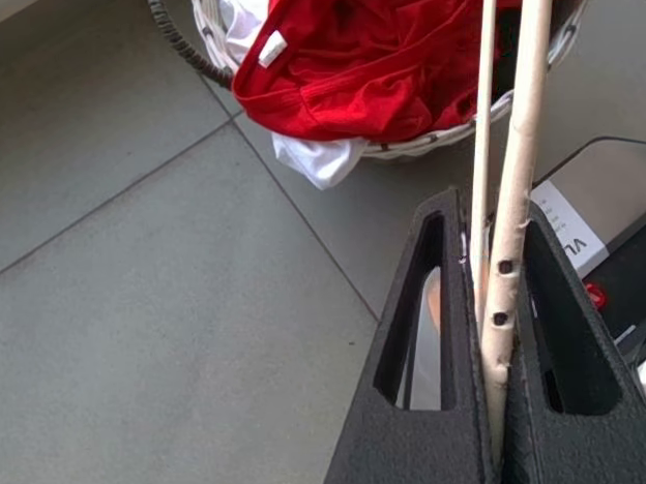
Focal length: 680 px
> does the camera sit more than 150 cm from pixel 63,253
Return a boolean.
False
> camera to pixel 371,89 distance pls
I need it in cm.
About 56.7 cm.
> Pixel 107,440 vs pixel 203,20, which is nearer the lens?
Pixel 203,20.
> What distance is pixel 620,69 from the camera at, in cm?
About 92.5 cm.
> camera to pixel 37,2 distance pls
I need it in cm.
About 92.6 cm.
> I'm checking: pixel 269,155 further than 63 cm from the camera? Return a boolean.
True
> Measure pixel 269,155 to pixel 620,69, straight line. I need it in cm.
About 51.6 cm.
